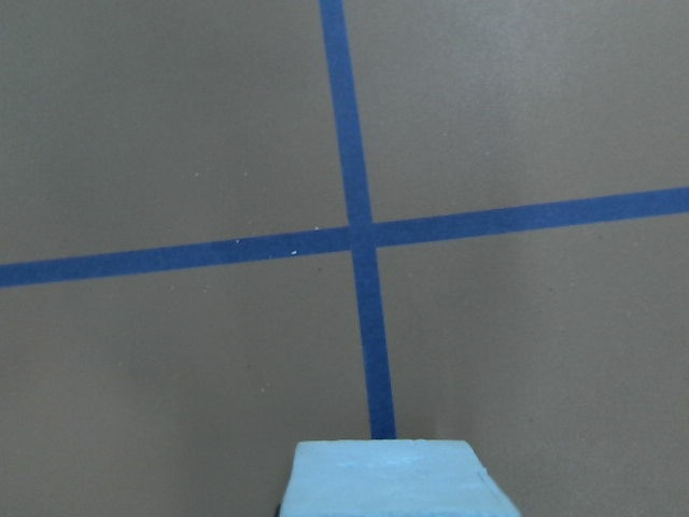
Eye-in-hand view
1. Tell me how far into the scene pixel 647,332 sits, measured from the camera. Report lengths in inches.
From the lens, pixel 647,332 is about 7.6 in away.
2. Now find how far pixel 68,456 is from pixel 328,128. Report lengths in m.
Pixel 68,456 lies at a distance from pixel 328,128 of about 0.177 m.
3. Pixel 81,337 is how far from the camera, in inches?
The depth of pixel 81,337 is 8.4 in.
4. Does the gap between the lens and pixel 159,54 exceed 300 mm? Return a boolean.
false
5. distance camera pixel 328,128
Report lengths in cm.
The estimated depth of pixel 328,128 from the camera is 20.9 cm.
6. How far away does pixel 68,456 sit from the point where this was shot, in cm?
The distance between the lens and pixel 68,456 is 21.0 cm.
